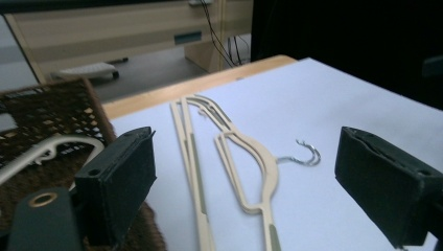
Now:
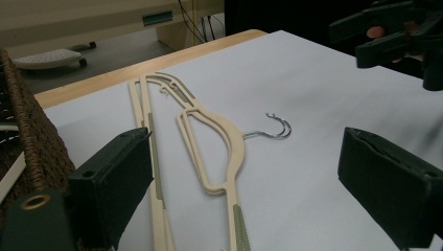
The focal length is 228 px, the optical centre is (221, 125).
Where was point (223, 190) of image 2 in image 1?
[259, 210]
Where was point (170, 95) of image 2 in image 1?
[209, 117]
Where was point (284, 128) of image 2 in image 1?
[314, 155]
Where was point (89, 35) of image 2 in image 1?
[125, 51]
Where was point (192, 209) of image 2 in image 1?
[232, 225]
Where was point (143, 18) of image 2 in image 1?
[175, 37]
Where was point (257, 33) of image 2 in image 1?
[286, 60]
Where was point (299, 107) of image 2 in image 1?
[328, 136]
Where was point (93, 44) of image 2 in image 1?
[126, 59]
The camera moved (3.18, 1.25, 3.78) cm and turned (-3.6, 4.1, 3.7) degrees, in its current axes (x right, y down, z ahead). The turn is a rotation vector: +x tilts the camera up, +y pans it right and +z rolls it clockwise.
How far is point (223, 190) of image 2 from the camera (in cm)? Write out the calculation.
In image 1: (259, 210)
Lens distortion: small
Corrected for the turn = (259, 210) rotated by (3.6, -4.1, -3.7) degrees = (247, 191)
Disparity in x = 247 − 223 = 24 px
Pixels from centre = 247 − 221 = 26 px
Depth = (focal length × move right − pixels from centre × move ahead) ÷ disparity = (228 × 3.18 − 26 × 3.78) ÷ 24 = (725.04 − 98.28) ÷ 24 = 626.76 ÷ 24 = 26.1 cm
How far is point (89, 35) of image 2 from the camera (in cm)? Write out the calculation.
In image 1: (125, 51)
Lens distortion: small
Corrected for the turn = (125, 51) rotated by (3.6, -4.1, -3.7) degrees = (97, 39)
Disparity in x = 97 − 89 = 8 px, too small to triangulate
Depth ≈ 127.5 cm
